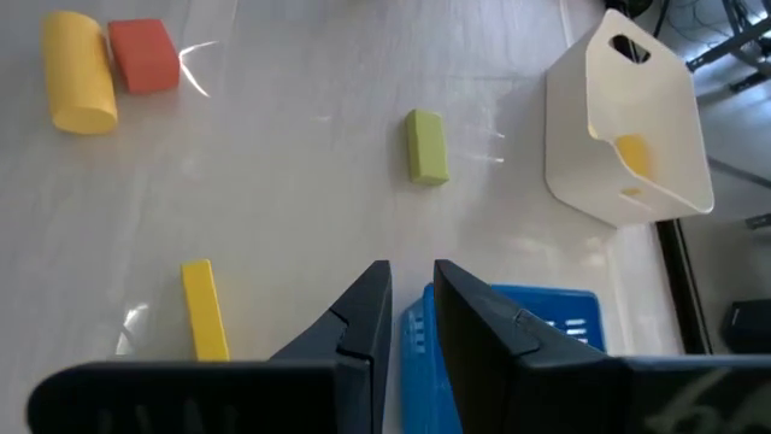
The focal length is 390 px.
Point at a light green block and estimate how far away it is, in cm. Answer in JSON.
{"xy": [429, 172], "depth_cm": 31.1}
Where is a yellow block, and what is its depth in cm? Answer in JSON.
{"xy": [78, 78], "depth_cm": 20.7}
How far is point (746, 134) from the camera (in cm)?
271.7
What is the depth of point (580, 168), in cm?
35.4
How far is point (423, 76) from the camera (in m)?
0.36
